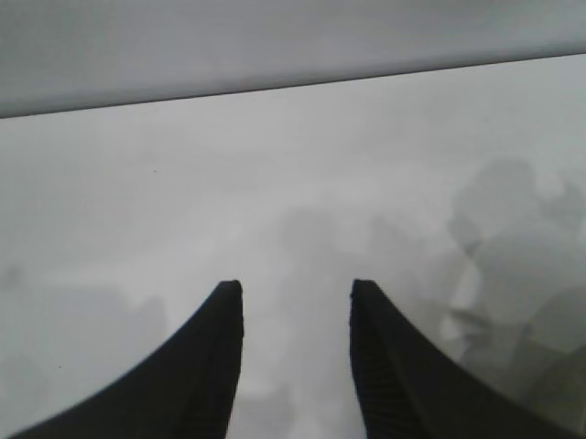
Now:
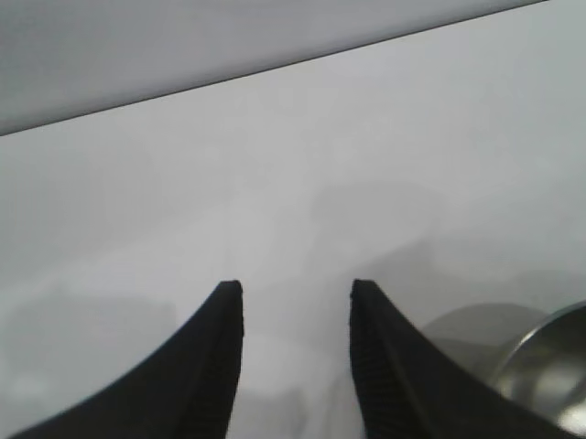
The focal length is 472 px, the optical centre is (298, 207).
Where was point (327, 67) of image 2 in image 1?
[356, 92]
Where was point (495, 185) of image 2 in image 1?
[517, 238]
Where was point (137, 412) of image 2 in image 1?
on the gripper
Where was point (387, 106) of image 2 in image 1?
[414, 141]
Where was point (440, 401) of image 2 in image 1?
on the gripper
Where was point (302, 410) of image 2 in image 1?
out of view
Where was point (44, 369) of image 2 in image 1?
[9, 391]
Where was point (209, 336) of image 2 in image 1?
on the gripper
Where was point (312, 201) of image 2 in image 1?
[327, 233]
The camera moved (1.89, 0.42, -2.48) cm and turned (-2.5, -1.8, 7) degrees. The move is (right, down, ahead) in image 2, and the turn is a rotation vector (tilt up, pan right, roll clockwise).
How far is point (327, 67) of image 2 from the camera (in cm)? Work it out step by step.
Match in image 1: (356, 92)
Lens distortion: small
Without the rotation = (356, 92) rotated by (2.5, 1.8, -7) degrees = (356, 62)
Parallax in x = 356 - 327 = 29 px
Pixels from centre = 356 - 298 = 58 px
Depth = (focal length * move right - pixels from centre * move ahead) / parallax = (472 * 1.89 - 58 * (-2.48)) / 29 = (892.08 - (-143.84)) / 29 = 1035.92 / 29 = 35.7 cm
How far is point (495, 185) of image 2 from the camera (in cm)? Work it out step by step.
Match in image 1: (517, 238)
Lens distortion: small
Without the rotation = (517, 238) rotated by (2.5, 1.8, -7) degrees = (536, 190)
Parallax in x = 536 - 495 = 41 px
Pixels from centre = 536 - 298 = 238 px
Depth = (focal length * move right - pixels from centre * move ahead) / parallax = (472 * 1.89 - 238 * (-2.48)) / 41 = (892.08 - (-590.24)) / 41 = 1482.32 / 41 = 36.2 cm
